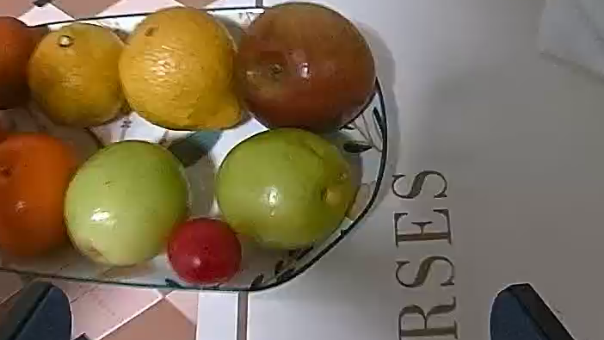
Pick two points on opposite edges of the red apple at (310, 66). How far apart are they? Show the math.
Physical size ~ 6.3 cm
Endpoints: (236, 60), (376, 73)
Size in pixels = sqrt((376 - 236)**2 + (73 - 60)**2) = 141 px
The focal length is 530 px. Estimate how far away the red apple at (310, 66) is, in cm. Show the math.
Depth = focal length * physical size / size in pixels = 530 * 6.3 / 141 = 23.7 cm
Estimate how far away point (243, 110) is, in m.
0.269
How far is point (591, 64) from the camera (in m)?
0.277
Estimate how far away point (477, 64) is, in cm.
29.2
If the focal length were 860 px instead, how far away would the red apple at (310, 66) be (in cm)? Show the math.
Depth = focal length * physical size / size in pixels = 860 * 6.3 / 141 = 38.4 cm
